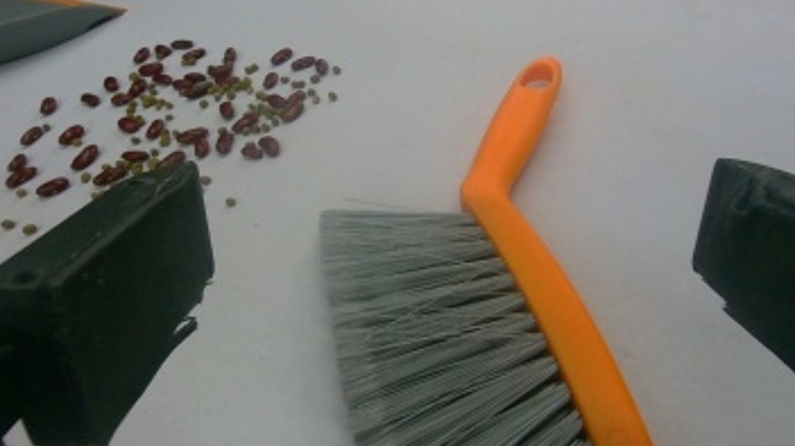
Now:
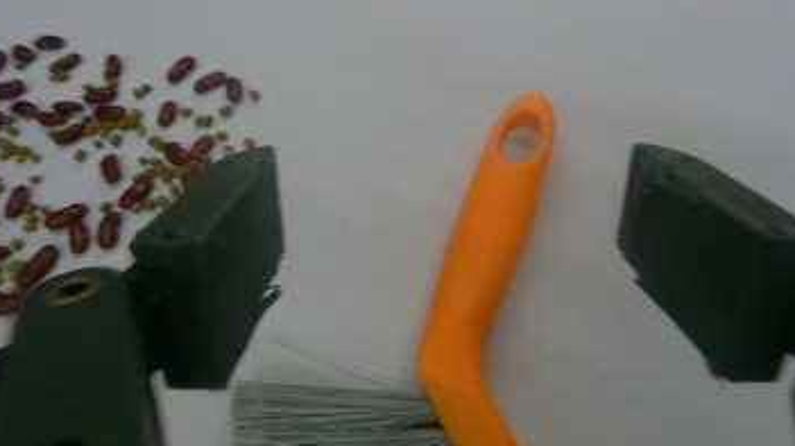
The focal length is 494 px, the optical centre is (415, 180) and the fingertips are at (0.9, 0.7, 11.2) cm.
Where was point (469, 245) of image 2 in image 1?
[501, 130]
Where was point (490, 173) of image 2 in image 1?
[516, 94]
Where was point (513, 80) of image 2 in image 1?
[529, 55]
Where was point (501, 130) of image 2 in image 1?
[524, 74]
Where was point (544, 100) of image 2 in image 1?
[555, 59]
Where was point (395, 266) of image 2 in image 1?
[441, 160]
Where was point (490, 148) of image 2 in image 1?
[515, 83]
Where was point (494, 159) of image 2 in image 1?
[519, 88]
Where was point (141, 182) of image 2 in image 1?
[248, 117]
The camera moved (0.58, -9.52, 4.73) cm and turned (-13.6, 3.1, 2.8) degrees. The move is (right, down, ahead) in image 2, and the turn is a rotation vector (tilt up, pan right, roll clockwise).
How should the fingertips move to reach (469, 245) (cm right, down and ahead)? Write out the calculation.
Match in image 1: (501, 130)
Lens distortion: small
Corrected for the turn = (501, 130) rotated by (13.6, -3.1, -2.8) degrees = (472, 3)
Parallax in y = 3 - 245 = -242 px
Pixels from centre = 3 - 180 = -177 px
Depth = (focal length * move down - pixels from centre * move ahead) / parallax = (494 * (-9.52) - (-177) * 4.73) / (-242) = (-4702.88 - (-837.21)) / (-242) = -3865.67 / (-242) = 16.0 cm
Right of the camera = (x - centre x) * depth / focal length = (469 - 415) * 16.0 / 494 = 1.7 cm
Down from the camera = (y - centre y) * depth / focal length = (245 - 180) * 16.0 / 494 = 2.1 cm
Offset = (right, down, depth) - fingertips = (1.7, 2.1, 16.0) - (0.9, 0.7, 11.2) = (0.8, 1.4, 4.8) cm
Would closing now pinch that exact spot? no
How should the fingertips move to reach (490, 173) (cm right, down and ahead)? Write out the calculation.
Match in image 1: (516, 94)
Lens distortion: small
Corrected for the turn = (516, 94) rotated by (13.6, -3.1, -2.8) degrees = (487, -38)
Parallax in y = -38 - 173 = -211 px
Pixels from centre = -38 - 180 = -218 px
Depth = (focal length * move down - pixels from centre * move ahead) / parallax = (494 * (-9.52) - (-218) * 4.73) / (-211) = (-4702.88 - (-1031.14)) / (-211) = -3671.74 / (-211) = 17.4 cm
Right of the camera = (x - centre x) * depth / focal length = (490 - 415) * 17.4 / 494 = 2.6 cm
Down from the camera = (y - centre y) * depth / focal length = (173 - 180) * 17.4 / 494 = -0.2 cm
Offset = (right, down, depth) - fingertips = (2.6, -0.2, 17.4) - (0.9, 0.7, 11.2) = (1.7, -0.9, 6.2) cm
Would closing now pinch that exact spot? no
